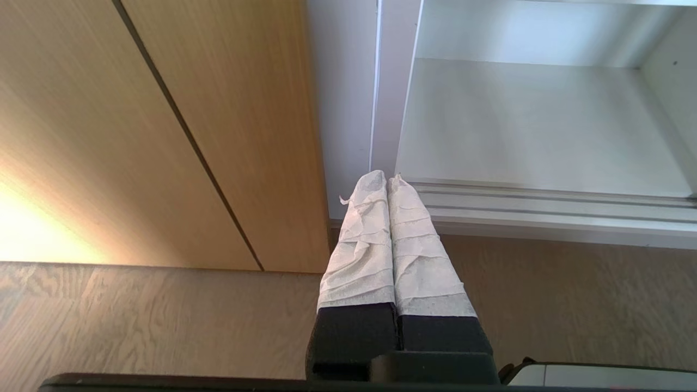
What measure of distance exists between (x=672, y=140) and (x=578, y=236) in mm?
410

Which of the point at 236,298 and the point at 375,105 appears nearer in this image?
the point at 375,105

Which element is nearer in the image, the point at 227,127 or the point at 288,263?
the point at 227,127

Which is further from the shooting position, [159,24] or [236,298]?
[236,298]

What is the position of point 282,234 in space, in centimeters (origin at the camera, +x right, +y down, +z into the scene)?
(-11.7, 6.2, 64.3)

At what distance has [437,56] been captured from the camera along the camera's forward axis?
3.710 ft

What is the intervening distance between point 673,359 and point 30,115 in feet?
3.780

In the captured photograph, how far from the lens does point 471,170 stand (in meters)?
0.891

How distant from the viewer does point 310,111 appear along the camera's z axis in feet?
1.281

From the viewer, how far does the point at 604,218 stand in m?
0.821

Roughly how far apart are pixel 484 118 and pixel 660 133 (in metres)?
0.472

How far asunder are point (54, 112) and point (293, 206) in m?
0.312

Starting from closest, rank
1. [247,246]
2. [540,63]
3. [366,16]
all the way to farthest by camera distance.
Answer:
1. [366,16]
2. [247,246]
3. [540,63]

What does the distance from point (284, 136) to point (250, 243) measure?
0.319 m

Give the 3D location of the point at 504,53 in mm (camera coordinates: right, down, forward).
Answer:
(486, -457, 1105)

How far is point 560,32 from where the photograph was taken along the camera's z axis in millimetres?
1039

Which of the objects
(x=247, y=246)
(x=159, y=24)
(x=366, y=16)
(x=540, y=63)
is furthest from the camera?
(x=540, y=63)

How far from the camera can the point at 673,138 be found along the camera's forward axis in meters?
0.945

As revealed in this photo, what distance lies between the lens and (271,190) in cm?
52.4

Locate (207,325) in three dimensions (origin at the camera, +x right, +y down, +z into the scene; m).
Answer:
(-0.296, 0.265, 0.754)

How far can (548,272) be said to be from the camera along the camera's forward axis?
823mm

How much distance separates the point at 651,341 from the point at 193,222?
3.096ft

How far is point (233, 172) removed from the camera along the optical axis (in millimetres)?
491
